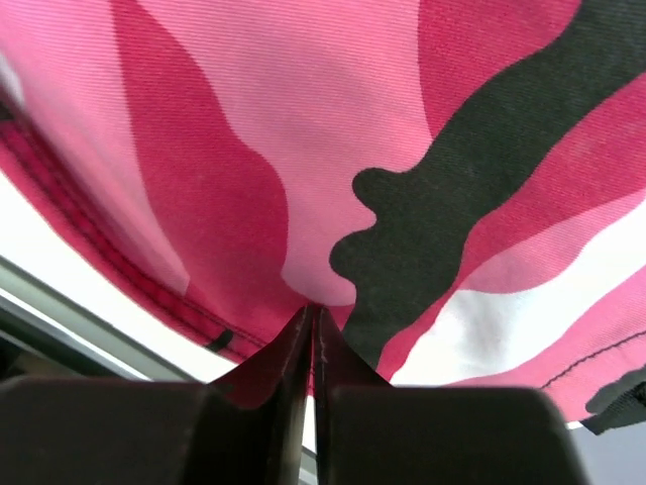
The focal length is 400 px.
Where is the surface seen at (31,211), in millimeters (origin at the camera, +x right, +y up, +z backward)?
(-99, 12, -132)

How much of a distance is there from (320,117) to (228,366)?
64mm

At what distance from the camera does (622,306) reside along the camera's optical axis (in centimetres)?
13.8

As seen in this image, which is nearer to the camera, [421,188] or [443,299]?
[421,188]

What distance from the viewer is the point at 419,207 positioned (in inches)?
4.52

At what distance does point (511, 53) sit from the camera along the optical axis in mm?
89

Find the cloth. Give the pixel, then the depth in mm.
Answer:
[303,121], 102 mm

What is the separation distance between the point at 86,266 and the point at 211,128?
0.084 meters

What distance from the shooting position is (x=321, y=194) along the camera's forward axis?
117mm

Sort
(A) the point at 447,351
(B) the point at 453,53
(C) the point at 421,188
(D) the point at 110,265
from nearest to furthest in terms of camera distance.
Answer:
(B) the point at 453,53, (C) the point at 421,188, (D) the point at 110,265, (A) the point at 447,351

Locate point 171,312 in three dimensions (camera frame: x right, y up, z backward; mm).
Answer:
(-56, -24, -146)

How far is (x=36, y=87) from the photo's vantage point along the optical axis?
101mm

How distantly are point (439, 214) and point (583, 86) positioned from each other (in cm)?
4.6

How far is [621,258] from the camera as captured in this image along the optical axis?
0.124 m

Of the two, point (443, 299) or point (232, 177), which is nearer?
point (232, 177)

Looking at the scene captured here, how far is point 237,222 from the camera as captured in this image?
12.5cm

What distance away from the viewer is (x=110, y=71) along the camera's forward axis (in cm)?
9.5

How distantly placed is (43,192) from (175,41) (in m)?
0.065
